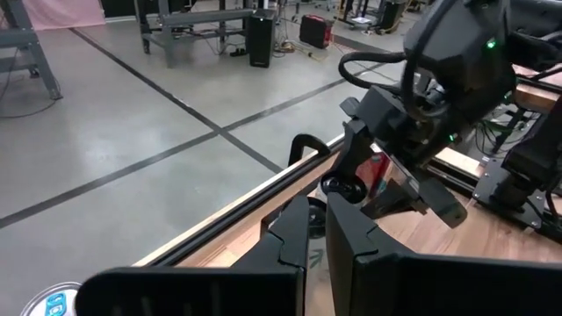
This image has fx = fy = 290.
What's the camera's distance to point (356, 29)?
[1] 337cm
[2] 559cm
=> 2
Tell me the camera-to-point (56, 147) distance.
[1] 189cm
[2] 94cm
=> 1
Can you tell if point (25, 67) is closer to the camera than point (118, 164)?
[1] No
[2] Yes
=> 1
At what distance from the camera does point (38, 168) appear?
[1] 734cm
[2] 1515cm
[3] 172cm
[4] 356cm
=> 3
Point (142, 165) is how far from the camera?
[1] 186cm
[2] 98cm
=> 1
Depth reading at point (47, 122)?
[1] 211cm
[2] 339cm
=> 1
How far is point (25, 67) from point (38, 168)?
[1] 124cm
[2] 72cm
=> 1
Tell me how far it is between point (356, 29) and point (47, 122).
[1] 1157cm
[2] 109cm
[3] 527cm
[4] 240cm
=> 3
